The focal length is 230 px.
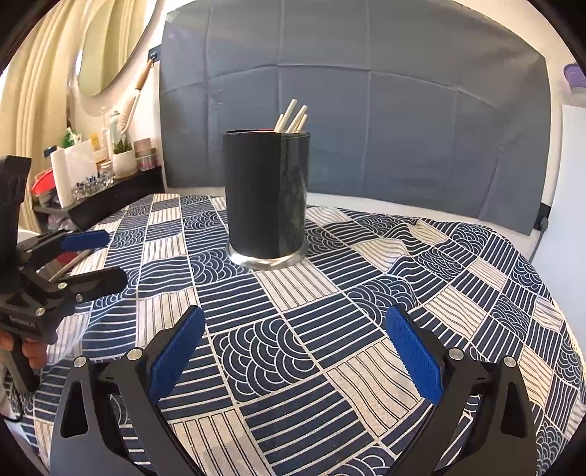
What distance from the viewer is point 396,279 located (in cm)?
25.6

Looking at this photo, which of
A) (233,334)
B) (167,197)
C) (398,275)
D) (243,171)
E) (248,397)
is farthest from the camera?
(167,197)

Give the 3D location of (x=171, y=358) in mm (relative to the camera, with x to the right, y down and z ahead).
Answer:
(-48, 45, 71)

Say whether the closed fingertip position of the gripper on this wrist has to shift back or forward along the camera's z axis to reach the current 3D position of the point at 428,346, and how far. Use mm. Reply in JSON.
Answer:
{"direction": "back", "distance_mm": 59}

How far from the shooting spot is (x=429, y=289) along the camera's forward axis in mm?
243

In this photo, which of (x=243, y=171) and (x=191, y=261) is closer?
(x=243, y=171)

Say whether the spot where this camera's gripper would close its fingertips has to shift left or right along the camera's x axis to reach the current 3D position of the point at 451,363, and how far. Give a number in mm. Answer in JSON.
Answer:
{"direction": "right", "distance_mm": 56}

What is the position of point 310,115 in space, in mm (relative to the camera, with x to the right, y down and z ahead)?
(38, -284, 438)

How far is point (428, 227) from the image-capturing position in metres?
0.395

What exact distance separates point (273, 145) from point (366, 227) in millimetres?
246

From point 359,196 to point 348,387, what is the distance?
44.3 cm

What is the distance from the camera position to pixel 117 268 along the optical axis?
0.377ft

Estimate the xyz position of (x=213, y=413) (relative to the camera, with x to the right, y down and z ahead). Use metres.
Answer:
(-0.057, 0.122, 0.121)

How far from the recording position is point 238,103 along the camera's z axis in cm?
45.5

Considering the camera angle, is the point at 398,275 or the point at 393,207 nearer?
the point at 398,275

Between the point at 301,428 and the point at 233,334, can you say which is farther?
the point at 233,334

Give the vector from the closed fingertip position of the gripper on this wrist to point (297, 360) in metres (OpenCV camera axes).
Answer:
(0.002, 0.060, 0.039)

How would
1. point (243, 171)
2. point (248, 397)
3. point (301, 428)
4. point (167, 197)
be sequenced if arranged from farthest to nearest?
point (167, 197) → point (243, 171) → point (248, 397) → point (301, 428)

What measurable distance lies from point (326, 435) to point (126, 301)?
245mm

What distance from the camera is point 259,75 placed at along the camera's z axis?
1.347 ft

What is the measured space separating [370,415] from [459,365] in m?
0.105

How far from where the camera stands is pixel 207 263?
281 millimetres

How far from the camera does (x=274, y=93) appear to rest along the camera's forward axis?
0.428 m

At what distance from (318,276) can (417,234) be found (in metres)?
0.238

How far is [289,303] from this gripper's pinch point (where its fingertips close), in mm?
102

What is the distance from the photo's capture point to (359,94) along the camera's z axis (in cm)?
39.0

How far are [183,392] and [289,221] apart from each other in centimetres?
21.1
